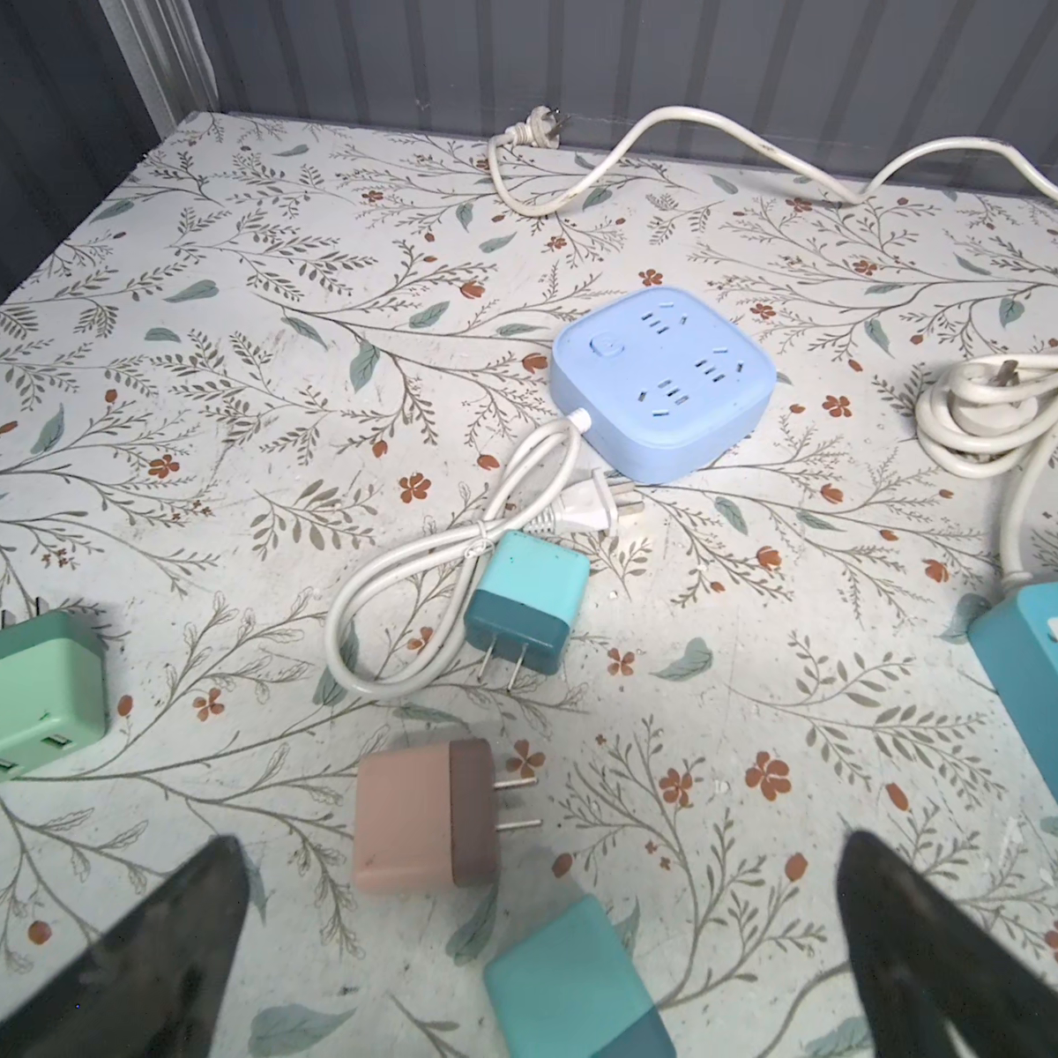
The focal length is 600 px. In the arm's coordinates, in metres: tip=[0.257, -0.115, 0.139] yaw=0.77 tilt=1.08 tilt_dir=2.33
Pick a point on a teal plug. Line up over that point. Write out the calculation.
Teal plug: at (573, 979)
Spot straight below the gripper: (527, 925)
Error right in the image ≈ 0.013 m
Error up in the image ≈ -0.013 m
Image right, in the arm's axes = (cos(yaw), sin(yaw)) = (cos(0.77), sin(0.77)) = (0.718, 0.696)
Image up, in the arm's axes = (-sin(yaw), cos(yaw)) = (-0.696, 0.718)
Move = error right × image right + error up × image up = 0.013 × (0.718, 0.696) + (-0.013) × (-0.696, 0.718) = (0.018, 0.000) m
Target = tip + move = (0.257, -0.115) + (0.018, 0.000) = (0.275, -0.115) m
Distance to move = √(0.018² + 0.000²) = 0.018 m
Lined up already (within 0.02 m)? 0.018 < 0.02, so yes
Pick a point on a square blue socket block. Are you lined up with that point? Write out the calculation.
Square blue socket block: at (664, 380)
Spot straight below the gripper: (527, 925)
Error right in the image ≈ 0.067 m
Error up in the image ≈ 0.215 m
Image right, in the arm's axes = (cos(yaw), sin(yaw)) = (cos(0.77), sin(0.77)) = (0.718, 0.696)
Image up, in the arm's axes = (-sin(yaw), cos(yaw)) = (-0.696, 0.718)
Move = error right × image right + error up × image up = 0.067 × (0.718, 0.696) + 0.215 × (-0.696, 0.718) = (-0.102, 0.201) m
Target = tip + move = (0.257, -0.115) + (-0.102, 0.201) = (0.155, 0.086) m
Distance to move = √((-0.102)² + 0.201²) = 0.225 m
Lined up (within 0.02 m)? 0.225 ≥ 0.02, so no
